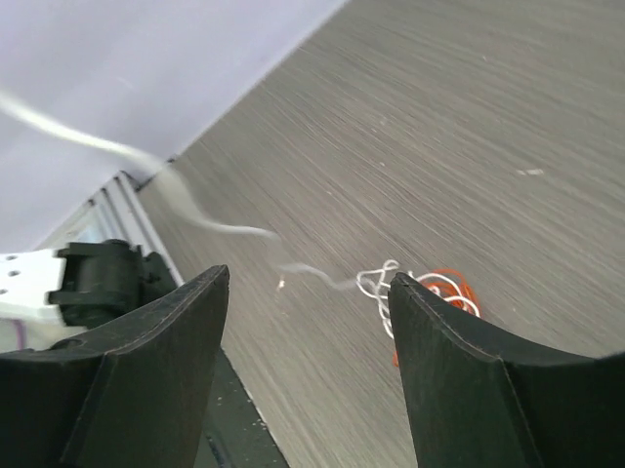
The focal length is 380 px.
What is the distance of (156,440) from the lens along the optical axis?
8.4 cm

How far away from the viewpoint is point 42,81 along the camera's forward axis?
51.8cm

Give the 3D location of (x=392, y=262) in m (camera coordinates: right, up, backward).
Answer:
(0.082, -0.031, -0.404)

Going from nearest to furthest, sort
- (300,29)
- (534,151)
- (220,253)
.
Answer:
1. (534,151)
2. (220,253)
3. (300,29)

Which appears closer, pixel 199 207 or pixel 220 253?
pixel 220 253

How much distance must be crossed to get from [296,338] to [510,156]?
0.299 meters

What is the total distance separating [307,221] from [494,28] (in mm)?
347

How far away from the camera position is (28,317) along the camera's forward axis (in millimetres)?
345

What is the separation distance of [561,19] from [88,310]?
613mm

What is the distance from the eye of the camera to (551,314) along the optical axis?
12.89 inches

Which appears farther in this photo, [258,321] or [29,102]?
[29,102]

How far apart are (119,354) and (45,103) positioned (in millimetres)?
617

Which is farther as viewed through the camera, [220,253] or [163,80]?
[163,80]

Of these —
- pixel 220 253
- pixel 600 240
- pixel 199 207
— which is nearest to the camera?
pixel 600 240

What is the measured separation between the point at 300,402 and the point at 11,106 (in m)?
0.542

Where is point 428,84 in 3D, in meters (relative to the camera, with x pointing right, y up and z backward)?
(0.147, 0.192, -0.488)

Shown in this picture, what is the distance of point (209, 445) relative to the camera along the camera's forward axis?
0.390 meters

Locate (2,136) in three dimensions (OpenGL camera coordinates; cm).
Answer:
(-43.7, 13.6, -53.1)

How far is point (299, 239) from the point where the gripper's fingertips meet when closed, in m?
0.312

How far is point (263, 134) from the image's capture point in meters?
0.566

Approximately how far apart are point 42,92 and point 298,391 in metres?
0.527

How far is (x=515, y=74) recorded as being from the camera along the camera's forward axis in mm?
446

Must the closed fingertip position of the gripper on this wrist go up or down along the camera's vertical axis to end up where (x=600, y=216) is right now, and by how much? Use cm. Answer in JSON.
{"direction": "up", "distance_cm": 3.3}

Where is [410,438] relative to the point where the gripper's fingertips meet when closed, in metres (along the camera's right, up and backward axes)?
(0.086, -0.159, -0.179)

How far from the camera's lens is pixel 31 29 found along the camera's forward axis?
18.93 inches

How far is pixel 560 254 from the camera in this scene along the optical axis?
34.5 centimetres

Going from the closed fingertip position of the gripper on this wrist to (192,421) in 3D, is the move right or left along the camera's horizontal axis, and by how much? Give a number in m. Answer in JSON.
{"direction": "left", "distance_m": 0.032}
